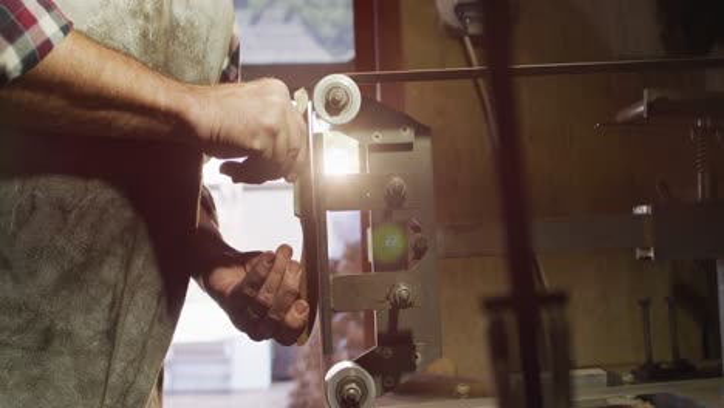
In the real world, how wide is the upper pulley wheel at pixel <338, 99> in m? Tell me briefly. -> My estimate is 0.05 meters.
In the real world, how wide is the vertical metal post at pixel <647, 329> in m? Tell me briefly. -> My estimate is 0.01 meters.
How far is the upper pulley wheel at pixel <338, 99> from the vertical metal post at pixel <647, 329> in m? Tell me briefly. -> It's about 0.65 meters.
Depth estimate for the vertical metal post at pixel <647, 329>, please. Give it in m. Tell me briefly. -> Close to 1.42 meters.
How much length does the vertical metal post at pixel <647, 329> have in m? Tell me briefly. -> 0.09 meters.
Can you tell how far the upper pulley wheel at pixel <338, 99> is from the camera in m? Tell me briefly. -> Its depth is about 0.99 meters.
